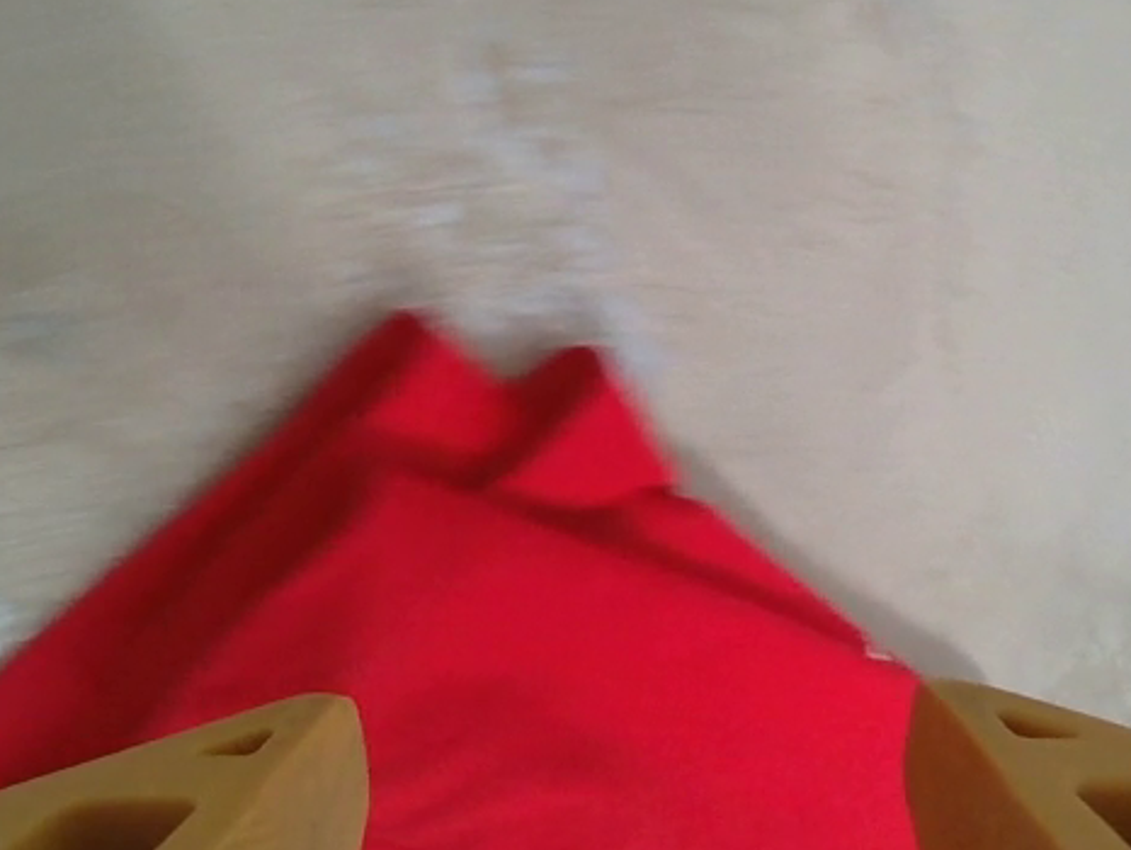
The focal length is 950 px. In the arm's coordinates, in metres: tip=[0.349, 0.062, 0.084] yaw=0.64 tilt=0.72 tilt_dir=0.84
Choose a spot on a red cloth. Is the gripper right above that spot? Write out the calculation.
Red cloth: at (637, 741)
Going straight down, the gripper lands at: (351, 512)
Error right in the image ≈ 0.057 m
Error up in the image ≈ -0.071 m
Image right, in the arm's axes = (cos(yaw), sin(yaw)) = (cos(0.64), sin(0.64)) = (0.802, 0.597)
Image up, in the arm's axes = (-sin(yaw), cos(yaw)) = (-0.597, 0.802)
Move = error right · image right + error up · image up = 0.057 · (0.802, 0.597) + (-0.071) · (-0.597, 0.802) = (0.088, -0.023) m
Target = tip + move = (0.349, 0.062) + (0.088, -0.023) = (0.437, 0.039) m
Length of the move = √(0.088² + (-0.023)²) = 0.091 m
Lined up (within 0.02 m)? 0.091 ≥ 0.02, so no
